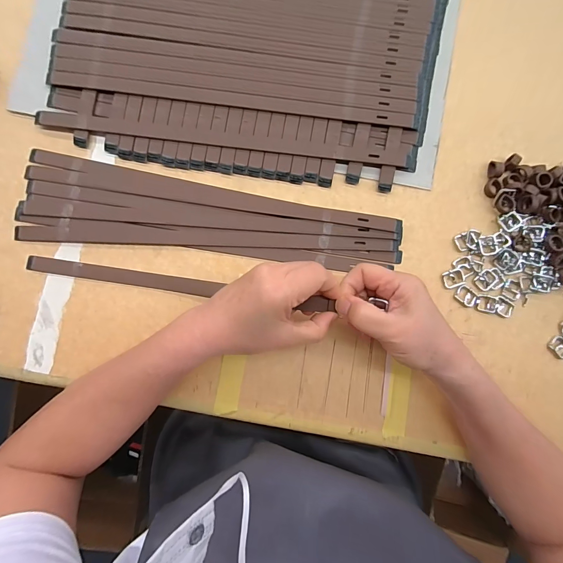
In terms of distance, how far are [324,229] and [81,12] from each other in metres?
0.36

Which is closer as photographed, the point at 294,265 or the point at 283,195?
the point at 294,265

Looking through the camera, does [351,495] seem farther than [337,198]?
No

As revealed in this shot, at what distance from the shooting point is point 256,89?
36.4 cm

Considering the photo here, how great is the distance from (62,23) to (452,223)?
486mm

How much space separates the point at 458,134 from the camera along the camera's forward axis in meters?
0.38

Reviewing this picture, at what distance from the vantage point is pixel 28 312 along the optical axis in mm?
342

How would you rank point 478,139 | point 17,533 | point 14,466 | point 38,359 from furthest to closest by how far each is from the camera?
1. point 478,139
2. point 38,359
3. point 14,466
4. point 17,533

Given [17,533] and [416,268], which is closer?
[17,533]

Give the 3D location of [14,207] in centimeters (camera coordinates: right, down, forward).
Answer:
(-28.3, -7.9, 35.0)

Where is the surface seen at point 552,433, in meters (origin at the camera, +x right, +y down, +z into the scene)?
(0.290, 0.163, 0.353)

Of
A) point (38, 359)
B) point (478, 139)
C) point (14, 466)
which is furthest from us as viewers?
point (478, 139)

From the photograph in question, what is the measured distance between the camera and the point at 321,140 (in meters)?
0.37

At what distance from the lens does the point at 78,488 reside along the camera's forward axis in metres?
0.31

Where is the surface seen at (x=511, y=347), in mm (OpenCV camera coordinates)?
(254, 73, 365)

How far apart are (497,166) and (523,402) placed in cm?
25.8

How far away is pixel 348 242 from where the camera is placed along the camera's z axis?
361 mm

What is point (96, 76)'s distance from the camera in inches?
14.15

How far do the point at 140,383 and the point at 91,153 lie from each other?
0.26 metres

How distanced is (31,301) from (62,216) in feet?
0.31

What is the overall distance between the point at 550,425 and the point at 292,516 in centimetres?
29.8

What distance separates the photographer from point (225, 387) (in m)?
0.34

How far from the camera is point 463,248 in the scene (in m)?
0.37
